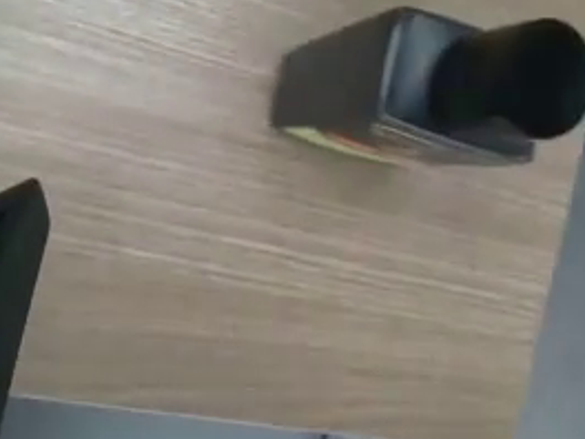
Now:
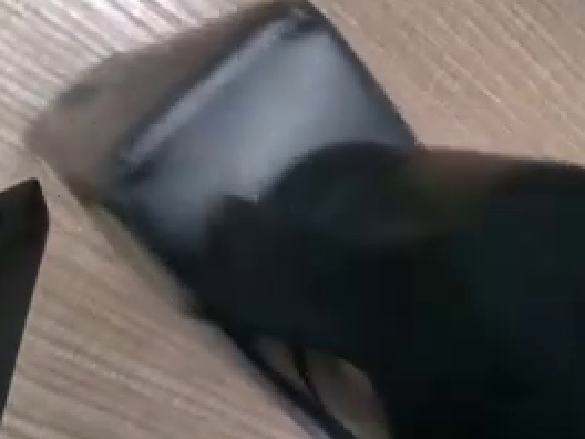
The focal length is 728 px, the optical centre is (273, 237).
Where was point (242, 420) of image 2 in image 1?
[407, 231]
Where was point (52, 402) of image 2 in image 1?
[299, 244]
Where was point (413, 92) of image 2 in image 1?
[450, 0]
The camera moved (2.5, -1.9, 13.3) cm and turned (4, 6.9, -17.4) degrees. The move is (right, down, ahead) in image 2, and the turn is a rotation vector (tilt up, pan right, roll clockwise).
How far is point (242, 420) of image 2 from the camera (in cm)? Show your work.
Same point in image 1: (407, 231)
Lens distortion: small
Corrected for the turn = (407, 231) rotated by (-4, -6.9, 17.4) degrees = (308, 308)
Parallax in y = 308 - 420 = -112 px
Pixels from centre = 308 - 237 = 71 px
Depth = (focal length * move down - pixels from centre * move ahead) / parallax = (728 * (-1.9) - 71 * 13.3) / (-112) = (-1383.2 - 944.3) / (-112) = -2327.5 / (-112) = 20.8 cm
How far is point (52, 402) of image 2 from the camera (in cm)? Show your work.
Same point in image 1: (299, 244)
Lens distortion: small
Corrected for the turn = (299, 244) rotated by (-4, -6.9, 17.4) degrees = (201, 289)
Parallax in x = 201 - 52 = 149 px
Pixels from centre = 201 - 273 = -72 px
Depth = (focal length * move right - pixels from centre * move ahead) / parallax = (728 * 2.5 - (-72) * 13.3) / 149 = (1820 - (-957.6)) / 149 = 2777.6 / 149 = 18.6 cm
